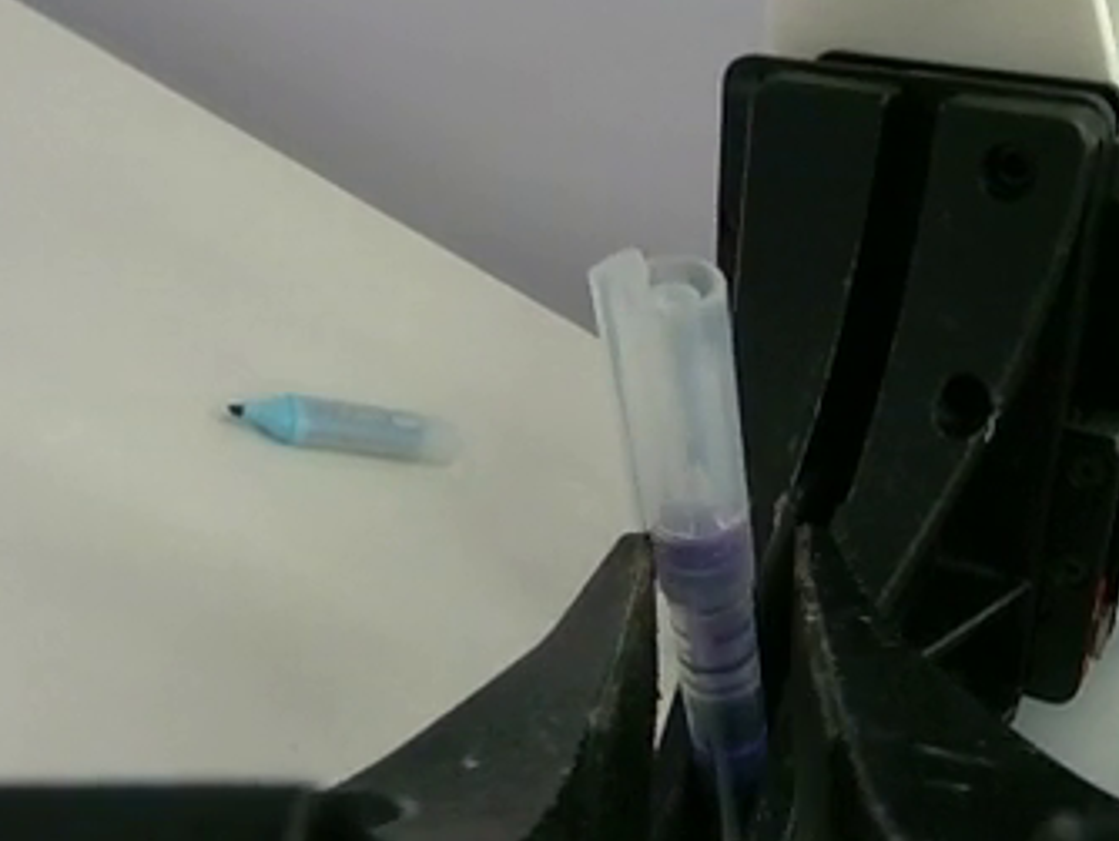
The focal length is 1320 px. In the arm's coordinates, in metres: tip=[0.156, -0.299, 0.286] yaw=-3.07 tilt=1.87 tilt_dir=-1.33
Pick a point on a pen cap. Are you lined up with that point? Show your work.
Pen cap: at (658, 306)
Spot straight below the gripper: (717, 560)
Offset right in the picture ~ -0.023 m
Offset up in the picture ~ -0.009 m (measured in the arm's xy plane; from this camera angle, the point appears above the landing spot)
Picture right, in the arm's axes = (cos(yaw), sin(yaw)) = (cos(-3.07), sin(-3.07)) = (-0.997, -0.072)
Picture up, in the arm's axes = (-sin(yaw), cos(yaw)) = (0.072, -0.997)
Move = offset right * picture right + offset up * picture up = -0.023 * (-0.997, -0.072) + (-0.009) * (0.072, -0.997) = (0.022, 0.011) m
Goal = tip + move = (0.156, -0.299) + (0.022, 0.011) = (0.178, -0.288) m
Length of the move = sqrt(0.022**2 + 0.011**2) = 0.025 m
Lined up (within 0.02 m)? 0.025 >= 0.02, so no
